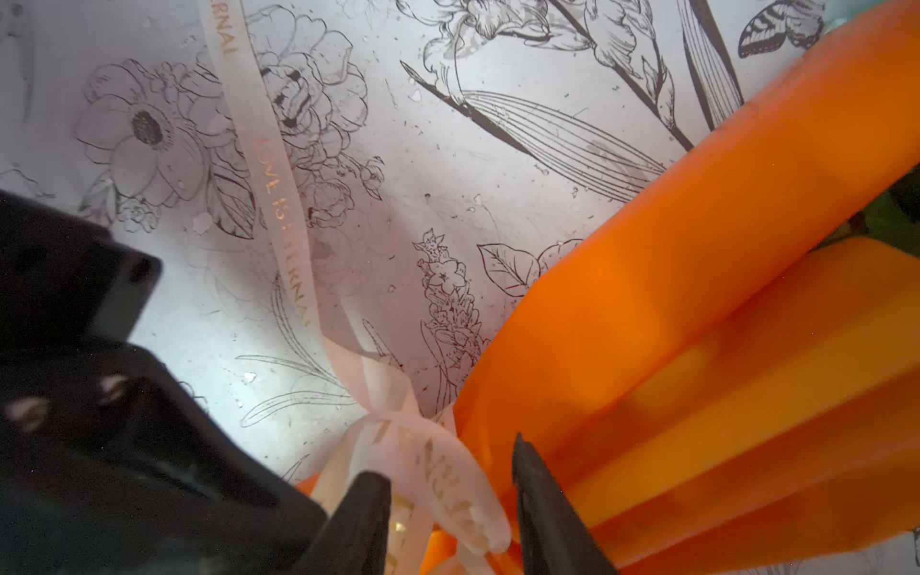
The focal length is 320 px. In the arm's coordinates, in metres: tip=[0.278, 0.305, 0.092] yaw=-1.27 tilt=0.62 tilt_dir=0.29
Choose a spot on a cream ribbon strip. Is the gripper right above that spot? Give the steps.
Cream ribbon strip: at (394, 444)
Spot straight below the gripper: (447, 463)
Error right in the picture ≈ -0.015 m
Error up in the picture ≈ 0.007 m
Picture right, in the arm's axes = (cos(yaw), sin(yaw)) = (cos(-1.27), sin(-1.27)) = (0.296, -0.955)
Picture up, in the arm's axes = (-sin(yaw), cos(yaw)) = (0.955, 0.296)
Move = error right × picture right + error up × picture up = -0.015 × (0.296, -0.955) + 0.007 × (0.955, 0.296) = (0.002, 0.016) m
Target = tip + move = (0.278, 0.305) + (0.002, 0.016) = (0.280, 0.321) m
Distance to move = √(0.002² + 0.016²) = 0.016 m
Lined up (within 0.02 m)? 0.016 < 0.02, so yes
